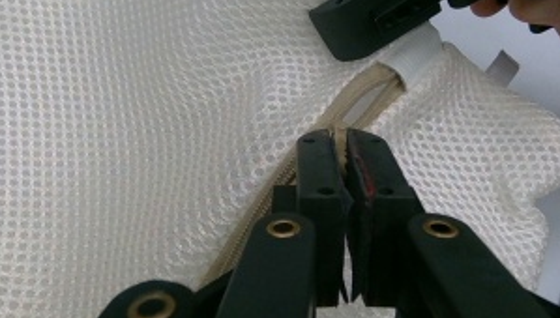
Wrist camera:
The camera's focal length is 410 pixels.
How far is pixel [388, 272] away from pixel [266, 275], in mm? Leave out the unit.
29

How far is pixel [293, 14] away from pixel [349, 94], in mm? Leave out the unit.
41

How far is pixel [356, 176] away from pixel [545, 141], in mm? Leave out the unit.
113

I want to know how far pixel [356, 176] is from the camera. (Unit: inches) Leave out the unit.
3.5

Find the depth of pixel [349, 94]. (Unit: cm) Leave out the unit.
14.7

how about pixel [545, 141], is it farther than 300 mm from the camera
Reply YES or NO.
NO

